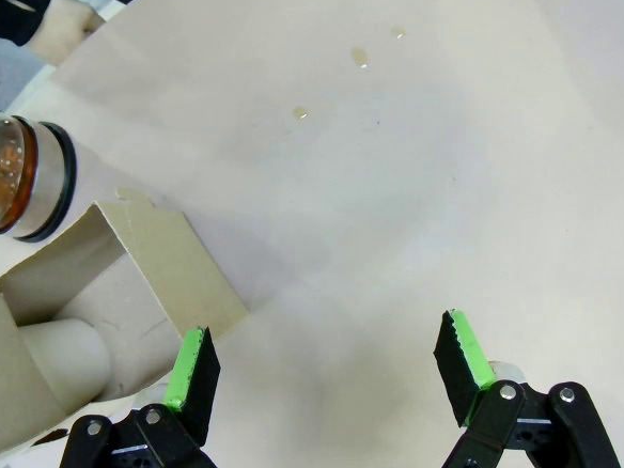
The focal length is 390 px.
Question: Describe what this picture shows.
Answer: Two black gripper fingers with green pads are open over a pale tabletop with a few small wet drops, with an open cardboard box holding a white rounded object and a clear-topped container on the left.

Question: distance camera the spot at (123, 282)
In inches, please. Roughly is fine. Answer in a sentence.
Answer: The spot at (123, 282) appears at a camera distance of 10 inches.

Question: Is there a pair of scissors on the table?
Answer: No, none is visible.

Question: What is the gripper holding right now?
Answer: Nothing, its jaws are empty.

